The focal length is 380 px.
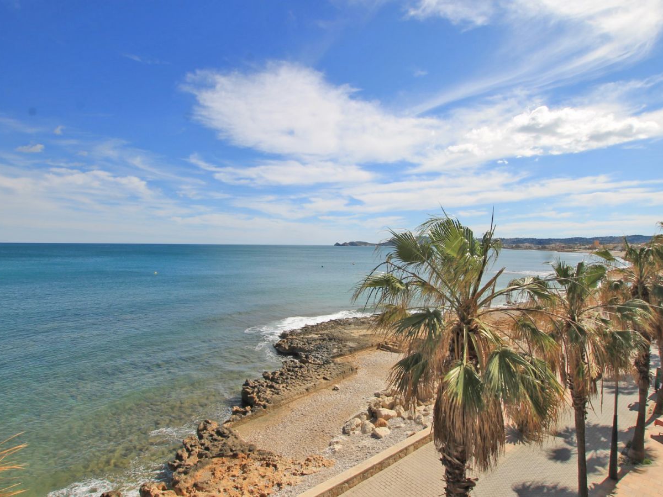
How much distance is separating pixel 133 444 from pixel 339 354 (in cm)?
1370

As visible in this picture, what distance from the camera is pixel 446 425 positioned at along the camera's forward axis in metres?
5.16

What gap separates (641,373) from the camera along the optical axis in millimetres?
9692

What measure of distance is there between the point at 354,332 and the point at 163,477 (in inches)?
813

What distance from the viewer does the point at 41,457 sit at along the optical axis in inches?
532

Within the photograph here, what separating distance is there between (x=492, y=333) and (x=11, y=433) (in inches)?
745

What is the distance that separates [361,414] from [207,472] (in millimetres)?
6306

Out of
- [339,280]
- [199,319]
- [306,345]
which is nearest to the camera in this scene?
[306,345]

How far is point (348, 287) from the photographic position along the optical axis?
60523mm

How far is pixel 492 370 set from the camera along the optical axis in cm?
475

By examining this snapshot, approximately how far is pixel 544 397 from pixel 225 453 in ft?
38.1

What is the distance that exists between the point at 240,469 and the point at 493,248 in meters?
10.8

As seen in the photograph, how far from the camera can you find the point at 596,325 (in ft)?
24.9

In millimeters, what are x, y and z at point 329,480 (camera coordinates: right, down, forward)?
(-44, 5821, 9463)

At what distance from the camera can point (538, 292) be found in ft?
19.8

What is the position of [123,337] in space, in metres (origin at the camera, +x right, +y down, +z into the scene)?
(-15.34, 6.62, 28.09)

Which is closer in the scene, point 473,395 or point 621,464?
point 473,395

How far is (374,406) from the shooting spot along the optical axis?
598 inches

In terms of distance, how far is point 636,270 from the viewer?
1027 cm

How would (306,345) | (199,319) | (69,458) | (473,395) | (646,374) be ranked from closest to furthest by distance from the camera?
(473,395) < (646,374) < (69,458) < (306,345) < (199,319)

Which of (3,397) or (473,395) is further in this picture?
(3,397)

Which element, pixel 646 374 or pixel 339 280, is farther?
pixel 339 280

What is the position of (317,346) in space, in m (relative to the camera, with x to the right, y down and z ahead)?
(-0.95, 7.03, 26.98)
